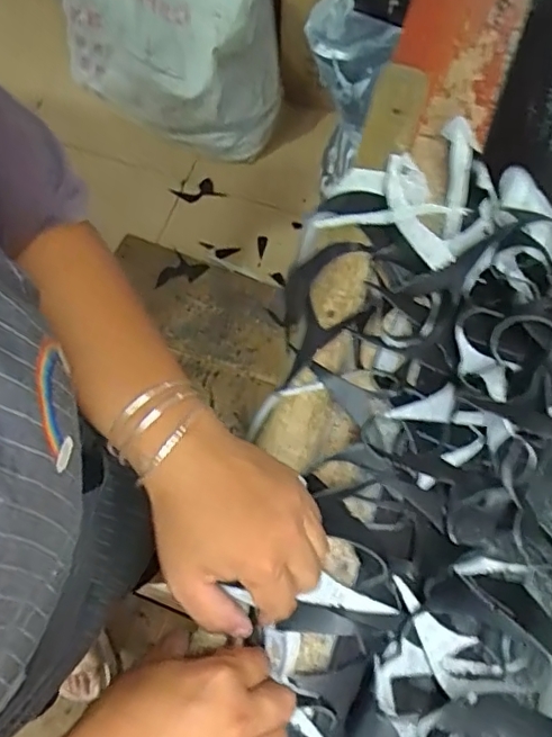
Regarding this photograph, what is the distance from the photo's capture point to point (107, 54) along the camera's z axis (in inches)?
57.06

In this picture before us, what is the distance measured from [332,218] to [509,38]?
0.299m

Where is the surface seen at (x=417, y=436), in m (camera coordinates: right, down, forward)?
(0.103, 0.049, 0.452)

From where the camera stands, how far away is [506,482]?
434 mm

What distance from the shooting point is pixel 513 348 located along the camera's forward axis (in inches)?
19.47

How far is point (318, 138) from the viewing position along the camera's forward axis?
1.602 meters

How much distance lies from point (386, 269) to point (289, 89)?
1.263 m

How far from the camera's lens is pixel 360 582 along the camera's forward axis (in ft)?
1.401

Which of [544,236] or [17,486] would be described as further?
[544,236]

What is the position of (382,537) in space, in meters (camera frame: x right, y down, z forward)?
(0.075, 0.118, 0.435)

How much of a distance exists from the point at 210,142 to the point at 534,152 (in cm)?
115.0

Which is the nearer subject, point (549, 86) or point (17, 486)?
point (17, 486)

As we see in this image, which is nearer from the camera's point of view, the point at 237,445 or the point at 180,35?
the point at 237,445

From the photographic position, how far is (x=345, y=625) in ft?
1.355

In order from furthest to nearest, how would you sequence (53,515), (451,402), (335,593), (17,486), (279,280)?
(279,280) → (451,402) → (335,593) → (53,515) → (17,486)

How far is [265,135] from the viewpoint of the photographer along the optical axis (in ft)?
5.118

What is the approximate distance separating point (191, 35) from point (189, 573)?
1318 mm

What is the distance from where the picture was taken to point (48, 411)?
0.277m

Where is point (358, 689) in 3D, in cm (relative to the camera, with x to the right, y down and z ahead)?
(5.3, 20.7, 40.2)

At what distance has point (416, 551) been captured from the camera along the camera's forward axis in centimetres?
43.4

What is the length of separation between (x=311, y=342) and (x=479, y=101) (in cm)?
29.6

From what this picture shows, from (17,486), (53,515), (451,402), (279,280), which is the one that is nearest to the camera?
(17,486)

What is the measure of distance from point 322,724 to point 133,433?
0.217 m
